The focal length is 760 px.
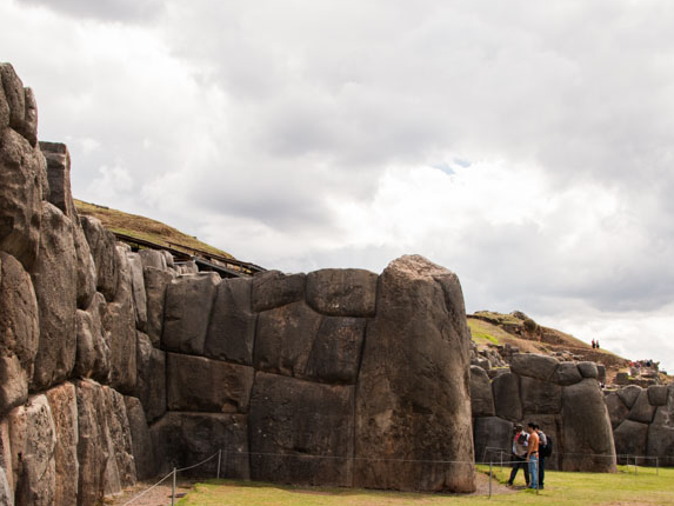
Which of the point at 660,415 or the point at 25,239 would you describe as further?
the point at 660,415

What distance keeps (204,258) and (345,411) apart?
1764cm

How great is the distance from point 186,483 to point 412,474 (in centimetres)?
510

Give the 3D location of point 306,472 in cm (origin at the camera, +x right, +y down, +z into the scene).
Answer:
(-69, 493, 1667)

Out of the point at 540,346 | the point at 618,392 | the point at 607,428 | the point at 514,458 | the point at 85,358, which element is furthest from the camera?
the point at 540,346

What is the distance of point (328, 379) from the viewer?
1696 centimetres

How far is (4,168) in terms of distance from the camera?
10248 mm

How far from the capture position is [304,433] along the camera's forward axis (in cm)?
1684

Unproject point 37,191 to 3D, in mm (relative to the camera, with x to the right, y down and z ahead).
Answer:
(-4339, -882, 10984)

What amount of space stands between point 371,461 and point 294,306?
4.00 m

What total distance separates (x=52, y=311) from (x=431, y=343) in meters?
8.09

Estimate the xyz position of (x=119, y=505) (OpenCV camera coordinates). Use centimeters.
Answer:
(-373, 432, 1263)

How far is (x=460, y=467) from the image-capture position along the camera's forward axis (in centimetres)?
1600

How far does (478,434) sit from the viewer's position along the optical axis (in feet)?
78.7

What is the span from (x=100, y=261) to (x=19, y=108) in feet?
14.9

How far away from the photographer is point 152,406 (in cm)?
1745

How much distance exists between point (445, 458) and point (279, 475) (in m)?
3.81

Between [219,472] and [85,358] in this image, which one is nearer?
[85,358]

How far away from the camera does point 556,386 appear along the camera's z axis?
24313mm

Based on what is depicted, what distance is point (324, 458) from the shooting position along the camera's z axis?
54.5 feet

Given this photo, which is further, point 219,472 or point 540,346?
point 540,346

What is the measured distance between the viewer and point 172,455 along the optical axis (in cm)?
1760

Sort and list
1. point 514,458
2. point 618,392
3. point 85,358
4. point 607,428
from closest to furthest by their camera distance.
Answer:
point 85,358 < point 514,458 < point 607,428 < point 618,392
